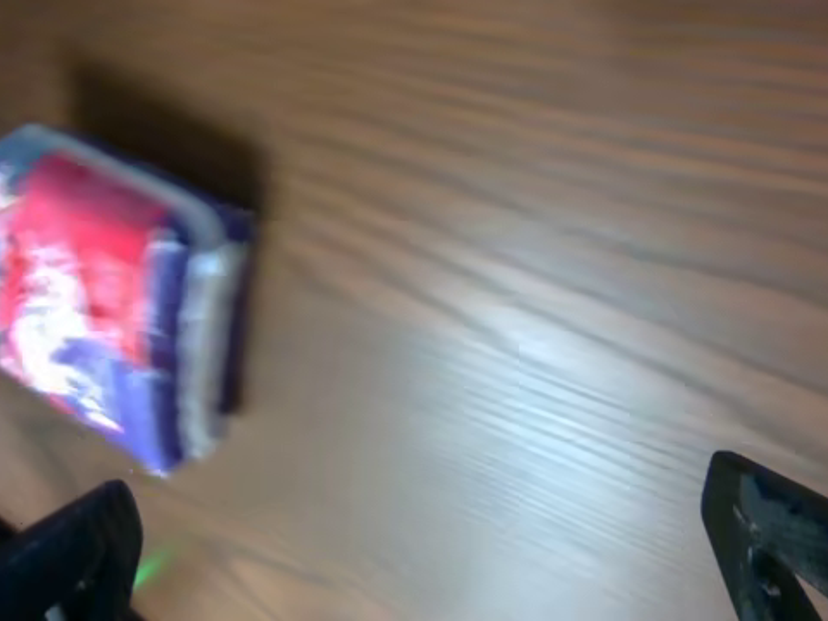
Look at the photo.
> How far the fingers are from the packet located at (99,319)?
approx 0.178 m
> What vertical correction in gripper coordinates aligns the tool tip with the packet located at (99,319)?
down 0.025 m
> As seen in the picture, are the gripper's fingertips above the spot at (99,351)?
no
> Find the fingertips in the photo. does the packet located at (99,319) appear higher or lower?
higher
